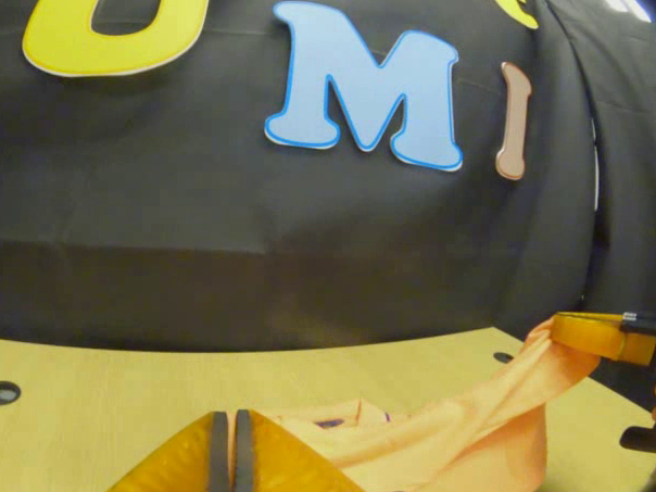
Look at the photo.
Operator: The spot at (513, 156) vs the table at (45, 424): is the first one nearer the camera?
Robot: no
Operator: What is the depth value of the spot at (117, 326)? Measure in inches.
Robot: about 18.4 in
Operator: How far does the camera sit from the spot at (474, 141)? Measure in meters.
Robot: about 0.719 m
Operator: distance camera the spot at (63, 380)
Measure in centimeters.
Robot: about 34.7 cm
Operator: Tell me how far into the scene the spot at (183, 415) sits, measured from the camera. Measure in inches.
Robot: about 14.3 in
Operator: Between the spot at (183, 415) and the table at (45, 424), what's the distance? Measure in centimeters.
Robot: about 18.0 cm
